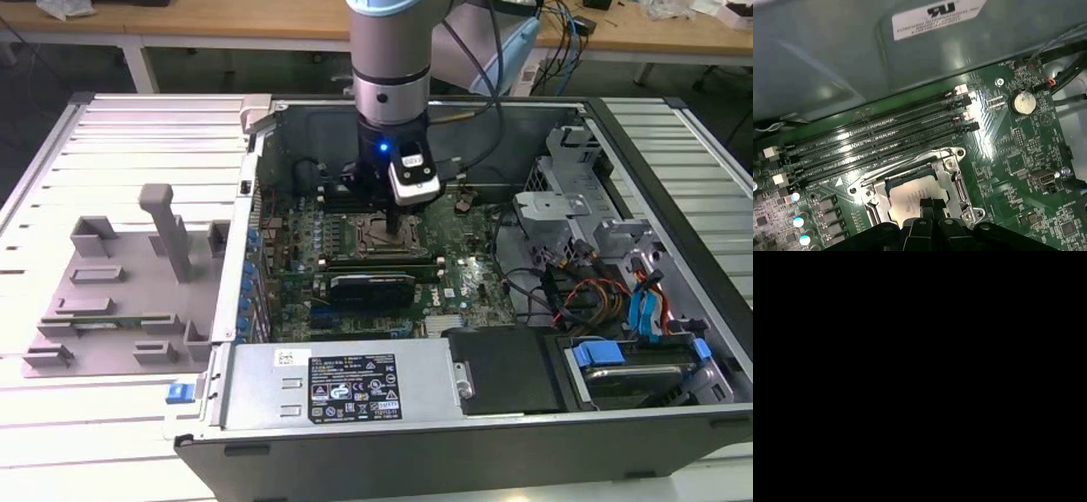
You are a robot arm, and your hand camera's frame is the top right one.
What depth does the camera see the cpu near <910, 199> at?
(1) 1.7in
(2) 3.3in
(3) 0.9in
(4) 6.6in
4
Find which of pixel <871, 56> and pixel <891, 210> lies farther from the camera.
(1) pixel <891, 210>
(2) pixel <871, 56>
1
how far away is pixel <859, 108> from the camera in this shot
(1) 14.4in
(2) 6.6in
2
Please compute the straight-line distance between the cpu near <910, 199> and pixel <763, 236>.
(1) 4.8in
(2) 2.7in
1
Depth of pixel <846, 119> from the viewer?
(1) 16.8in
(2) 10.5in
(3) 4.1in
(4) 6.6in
4
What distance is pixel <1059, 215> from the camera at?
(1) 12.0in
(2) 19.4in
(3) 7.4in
3
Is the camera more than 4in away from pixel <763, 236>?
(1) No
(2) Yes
2
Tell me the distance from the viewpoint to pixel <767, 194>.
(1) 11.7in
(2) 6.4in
2
